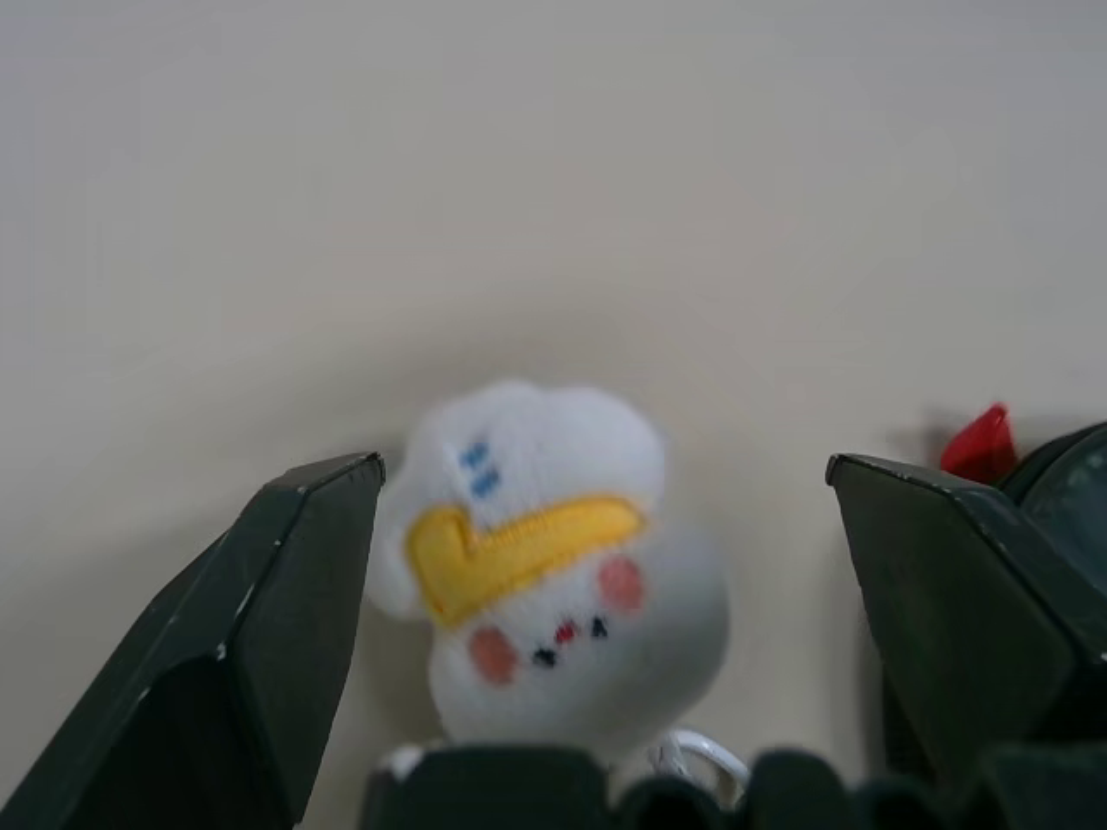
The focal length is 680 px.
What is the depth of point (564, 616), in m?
0.104
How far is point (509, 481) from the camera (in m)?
0.113
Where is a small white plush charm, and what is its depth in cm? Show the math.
Location: (578, 612)
Edges: (448, 403), (642, 742)
Apparent size = sqrt((642 - 448)^2 + (742 - 403)^2) = 391 px
Physical size: about 6.6 cm
Distance = focal length * physical size / apparent size = 680 * 6.6 / 391 = 11.5 cm
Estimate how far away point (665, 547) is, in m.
0.115
